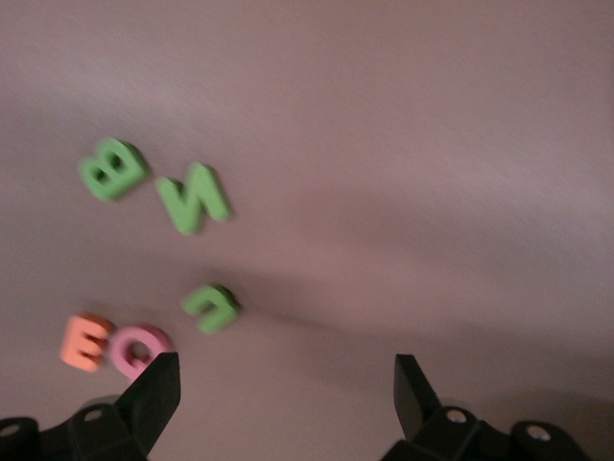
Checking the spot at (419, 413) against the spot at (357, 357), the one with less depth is the spot at (419, 413).
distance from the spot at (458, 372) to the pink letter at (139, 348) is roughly 195 millimetres
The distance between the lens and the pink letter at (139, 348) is 226 millimetres.
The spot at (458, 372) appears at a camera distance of 224 millimetres.
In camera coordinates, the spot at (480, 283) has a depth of 214 millimetres.
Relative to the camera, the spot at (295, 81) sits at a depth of 198 millimetres.
